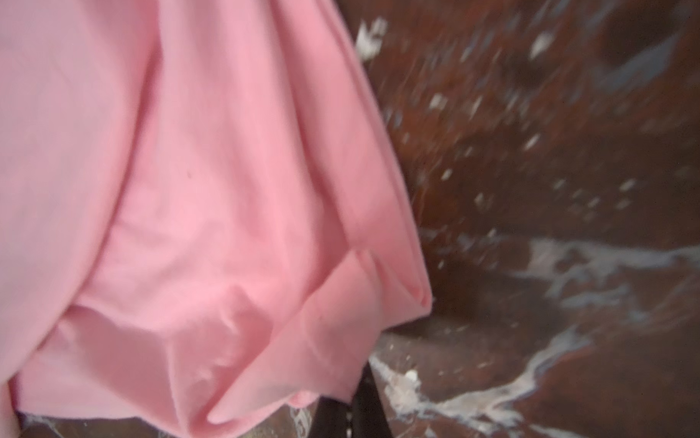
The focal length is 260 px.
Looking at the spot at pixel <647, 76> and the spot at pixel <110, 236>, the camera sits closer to the spot at pixel <647, 76>.
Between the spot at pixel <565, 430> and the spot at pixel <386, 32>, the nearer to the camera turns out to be the spot at pixel <386, 32>.
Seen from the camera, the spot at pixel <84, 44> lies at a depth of 9 centimetres.
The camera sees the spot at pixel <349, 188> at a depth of 9 centimetres.
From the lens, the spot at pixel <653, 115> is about 7 centimetres away.
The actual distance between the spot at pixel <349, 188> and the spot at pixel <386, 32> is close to 5 centimetres.
